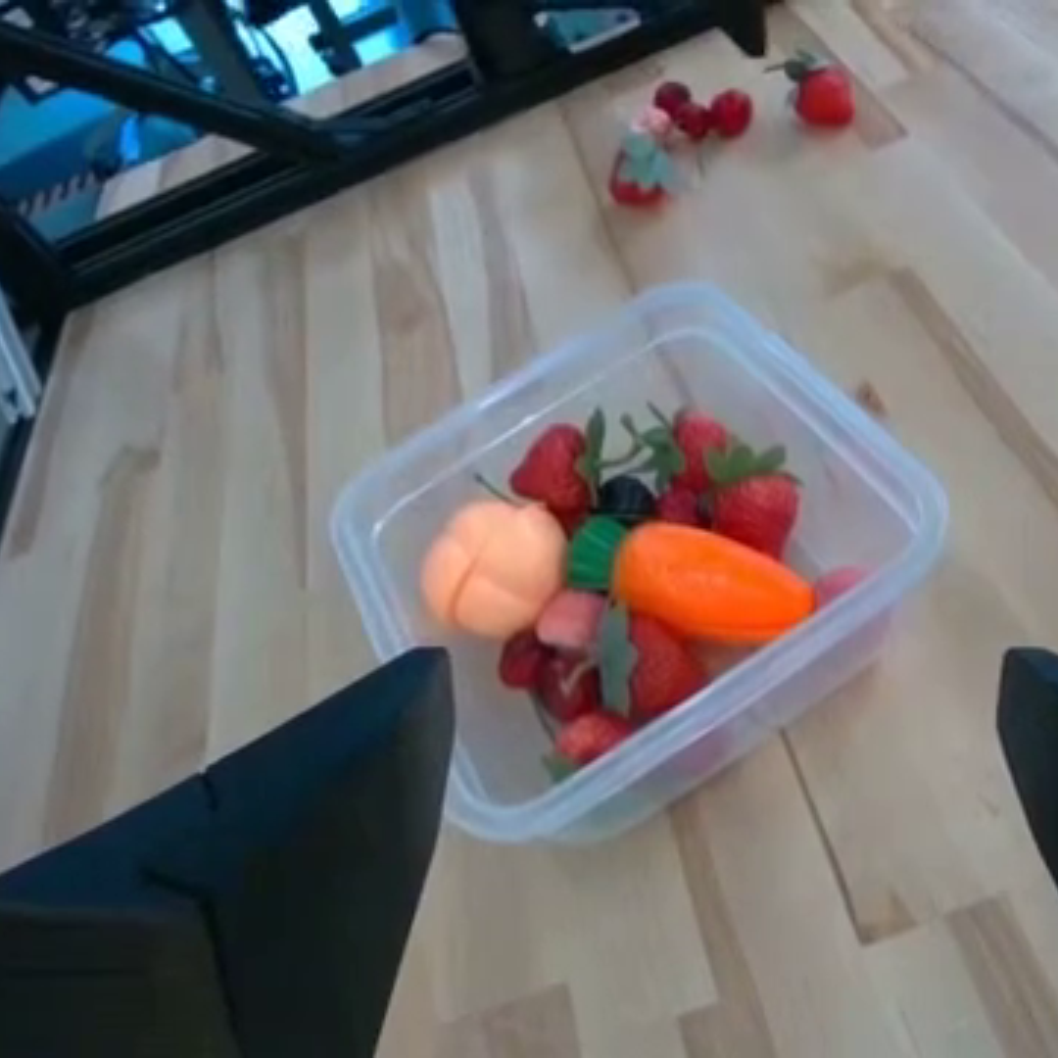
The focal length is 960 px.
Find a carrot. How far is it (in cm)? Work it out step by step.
Pixel: (689, 577)
Endpoints: (671, 625), (710, 533)
Size in the image = √((710 - 671)² + (625 - 533)²) = 100 px
True size ≈ 3.4 cm
Depth = focal length · true size / size in the image = 960 · 3.4 / 100 = 32.6 cm
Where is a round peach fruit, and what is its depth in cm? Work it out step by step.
Pixel: (495, 556)
Endpoints: (425, 559), (562, 578)
Size in the image = √((562 - 425)² + (578 - 559)²) = 138 px
True size ≈ 5.1 cm
Depth = focal length · true size / size in the image = 960 · 5.1 / 138 = 35.5 cm
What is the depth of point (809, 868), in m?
0.29
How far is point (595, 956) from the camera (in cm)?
28.9
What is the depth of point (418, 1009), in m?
0.29
